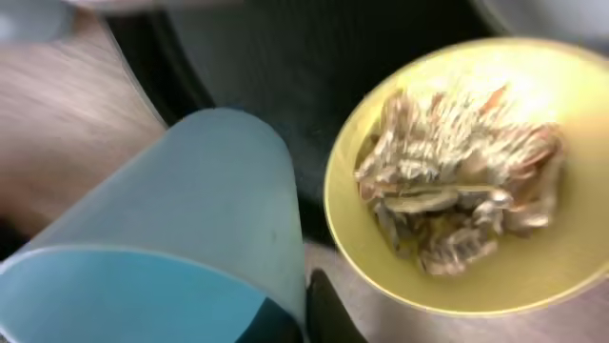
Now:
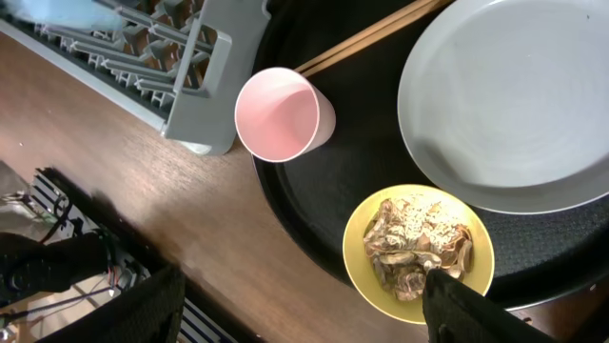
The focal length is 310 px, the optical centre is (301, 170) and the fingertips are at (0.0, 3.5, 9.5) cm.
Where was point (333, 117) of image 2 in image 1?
out of view
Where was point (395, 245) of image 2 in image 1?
[416, 178]
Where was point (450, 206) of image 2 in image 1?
[529, 89]
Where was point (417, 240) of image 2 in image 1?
[459, 165]
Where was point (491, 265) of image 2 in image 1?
out of view
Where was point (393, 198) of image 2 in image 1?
[411, 88]
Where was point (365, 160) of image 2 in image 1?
[348, 13]
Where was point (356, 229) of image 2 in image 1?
[345, 158]
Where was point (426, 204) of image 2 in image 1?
[480, 91]
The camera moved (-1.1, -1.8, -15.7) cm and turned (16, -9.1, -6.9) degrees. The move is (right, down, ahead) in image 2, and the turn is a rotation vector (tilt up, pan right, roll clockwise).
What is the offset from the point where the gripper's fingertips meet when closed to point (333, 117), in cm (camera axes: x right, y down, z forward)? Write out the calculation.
In image 1: out of view, so can't triangulate
Depth ≈ 31.2 cm
Right of the camera = (x - centre x) · depth / focal length = (333 - 301) · 31.2 / 310 = 3.2 cm
Down from the camera = (y - centre y) · depth / focal length = (117 - 170) · 31.2 / 310 = -5.3 cm
From the fingertips = (right, down, depth) - fingertips = (3.2, -5.3, 31.2) - (0.0, 3.5, 9.5) = (3.2, -8.8, 21.7) cm
Would the fingertips close on that exact spot? no
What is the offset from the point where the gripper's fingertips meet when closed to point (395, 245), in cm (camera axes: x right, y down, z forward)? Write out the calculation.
In image 1: (416, 178)
Lens distortion: small
Corrected for the turn = (416, 178) rotated by (-16, 9.1, 6.9) degrees = (477, 291)
Shift in x = 477 - 395 = 82 px
Pixels from centre = 477 - 301 = 176 px
Depth = (focal length · move right - pixels from centre · move ahead) / shift = (310 · (-1.1) - 176 · (-15.7)) / 82 = (-341 - (-2763.2)) / 82 = 2422.2 / 82 = 29.5 cm
Right of the camera = (x - centre x) · depth / focal length = (395 - 301) · 29.5 / 310 = 8.9 cm
Down from the camera = (y - centre y) · depth / focal length = (245 - 170) · 29.5 / 310 = 7.1 cm
From the fingertips = (right, down, depth) - fingertips = (8.9, 7.1, 29.5) - (0.0, 3.5, 9.5) = (8.9, 3.6, 20.0) cm
Would the fingertips close on that exact spot? no
